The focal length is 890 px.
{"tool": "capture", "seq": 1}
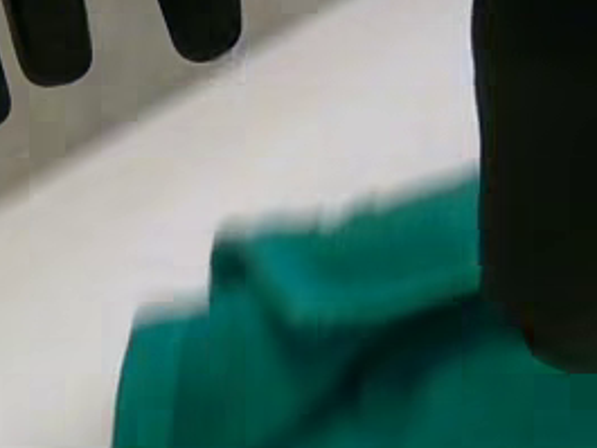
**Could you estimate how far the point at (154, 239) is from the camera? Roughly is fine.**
The point at (154, 239) sits about 537 millimeters away.

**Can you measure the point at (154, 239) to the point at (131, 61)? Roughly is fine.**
Roughly 201 millimeters.

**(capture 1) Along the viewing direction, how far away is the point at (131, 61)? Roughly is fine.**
Maybe 680 millimeters.

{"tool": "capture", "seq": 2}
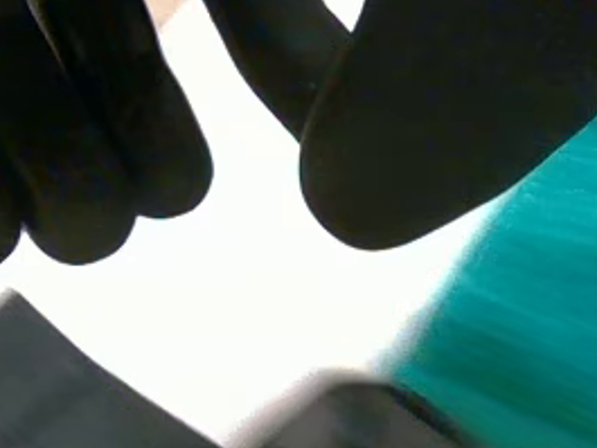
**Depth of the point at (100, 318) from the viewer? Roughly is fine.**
Estimated at 452 millimeters.

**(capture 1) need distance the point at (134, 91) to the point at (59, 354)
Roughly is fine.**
Roughly 285 millimeters in a straight line.

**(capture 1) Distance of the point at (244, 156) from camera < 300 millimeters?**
No.

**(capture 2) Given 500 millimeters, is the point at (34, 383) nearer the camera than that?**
Yes.

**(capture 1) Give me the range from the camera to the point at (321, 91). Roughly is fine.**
659 millimeters, roughly.

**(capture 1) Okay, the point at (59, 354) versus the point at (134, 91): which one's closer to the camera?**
the point at (59, 354)

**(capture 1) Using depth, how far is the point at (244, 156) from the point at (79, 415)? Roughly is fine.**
Roughly 238 millimeters.

